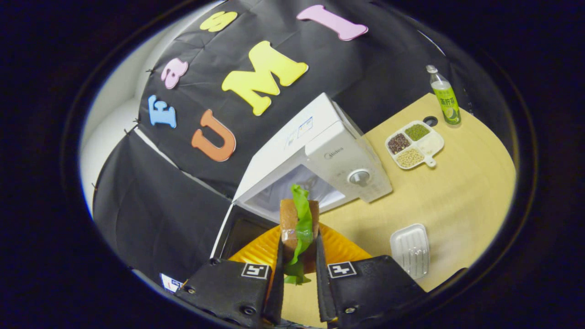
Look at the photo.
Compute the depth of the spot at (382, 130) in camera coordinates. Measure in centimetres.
44.4 centimetres
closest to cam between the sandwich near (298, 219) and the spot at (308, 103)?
the sandwich near (298, 219)
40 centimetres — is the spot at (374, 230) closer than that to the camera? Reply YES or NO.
YES
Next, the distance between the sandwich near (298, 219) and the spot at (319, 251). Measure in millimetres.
36 millimetres
